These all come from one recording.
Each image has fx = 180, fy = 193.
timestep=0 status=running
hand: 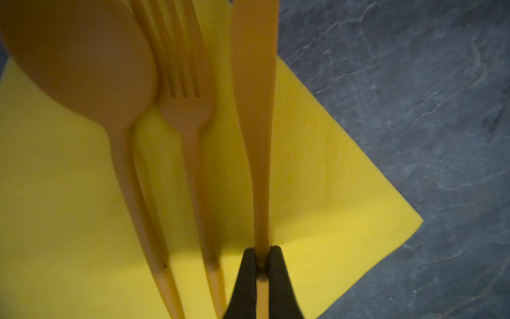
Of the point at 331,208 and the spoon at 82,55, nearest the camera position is the spoon at 82,55.
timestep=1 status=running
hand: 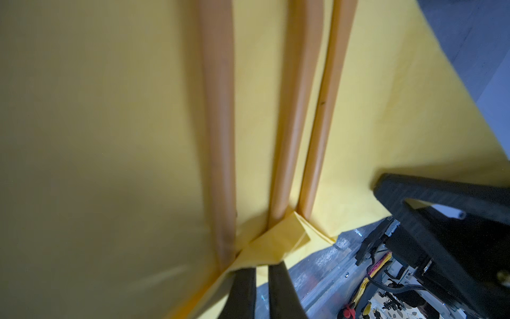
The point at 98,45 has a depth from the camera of 3.4 centimetres.
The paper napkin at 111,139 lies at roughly 4.0 centimetres from the camera.
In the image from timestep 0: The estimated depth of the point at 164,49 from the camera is 6.6 centimetres.
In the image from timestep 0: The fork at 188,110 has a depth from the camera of 7.4 centimetres.
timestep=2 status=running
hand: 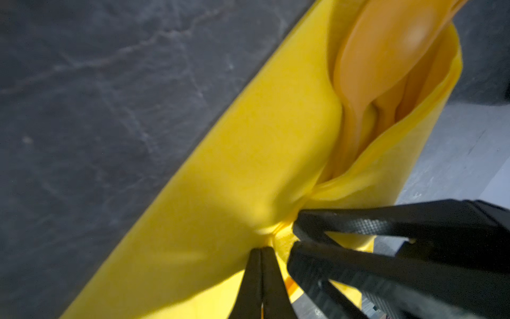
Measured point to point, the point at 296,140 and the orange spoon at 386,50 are 4.5 centimetres apart.
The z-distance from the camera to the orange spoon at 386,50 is 6.6 centimetres.
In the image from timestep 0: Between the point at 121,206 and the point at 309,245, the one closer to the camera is the point at 121,206.
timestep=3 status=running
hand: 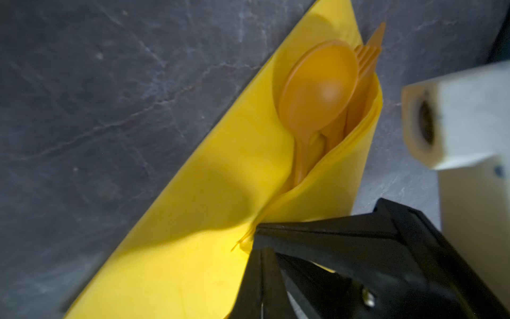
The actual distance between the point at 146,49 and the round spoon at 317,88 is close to 7.3 centimetres.
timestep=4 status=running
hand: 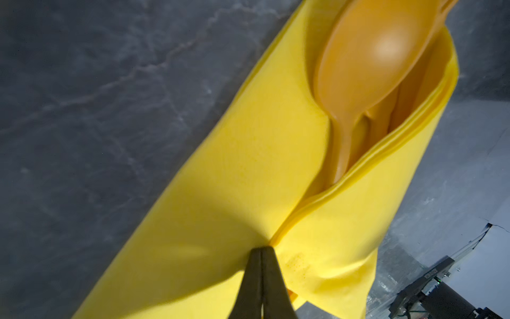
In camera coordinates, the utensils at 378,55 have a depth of 6.4 centimetres.
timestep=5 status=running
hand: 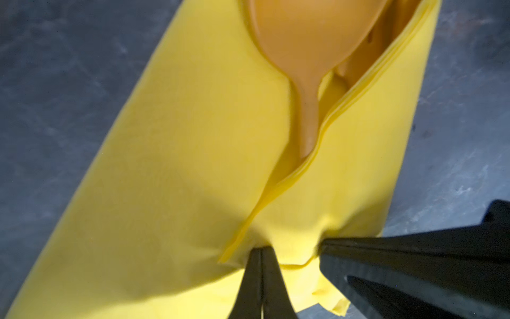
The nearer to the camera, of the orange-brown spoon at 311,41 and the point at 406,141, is the orange-brown spoon at 311,41.
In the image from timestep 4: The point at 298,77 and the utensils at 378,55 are 3.0 centimetres apart.
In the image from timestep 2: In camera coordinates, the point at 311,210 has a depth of 9.2 centimetres.
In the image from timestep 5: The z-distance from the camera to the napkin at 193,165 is 6.6 centimetres.
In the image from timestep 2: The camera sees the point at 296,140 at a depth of 7.4 centimetres.
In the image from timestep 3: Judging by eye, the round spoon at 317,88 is 8.8 centimetres from the camera.
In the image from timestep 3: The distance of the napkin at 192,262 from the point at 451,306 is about 11.8 centimetres.
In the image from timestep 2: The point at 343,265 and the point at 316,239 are 1.7 centimetres apart.
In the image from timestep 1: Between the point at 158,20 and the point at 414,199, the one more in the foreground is the point at 158,20.
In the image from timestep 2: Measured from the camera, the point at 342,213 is 8.9 centimetres away.
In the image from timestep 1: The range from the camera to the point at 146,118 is 4.2 centimetres.
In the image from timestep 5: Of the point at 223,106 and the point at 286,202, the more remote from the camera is the point at 286,202.
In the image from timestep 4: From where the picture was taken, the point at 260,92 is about 6.0 centimetres away.
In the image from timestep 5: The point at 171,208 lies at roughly 7.0 centimetres from the camera.
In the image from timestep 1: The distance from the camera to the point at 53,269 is 4.5 centimetres.
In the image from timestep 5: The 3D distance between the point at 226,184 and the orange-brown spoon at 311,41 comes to 5.6 centimetres.
